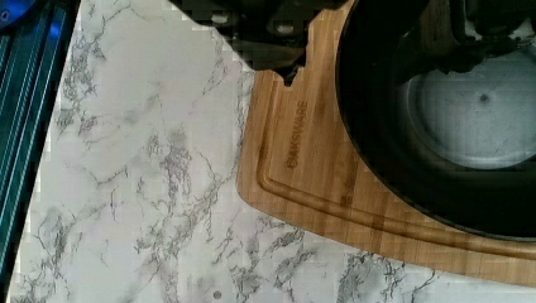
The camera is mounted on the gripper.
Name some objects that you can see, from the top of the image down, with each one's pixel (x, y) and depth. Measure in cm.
1. dark teal metal object: [33, 52], 39.9 cm
2. black pan: [459, 149], 24.9 cm
3. wooden cutting board: [300, 166], 27.7 cm

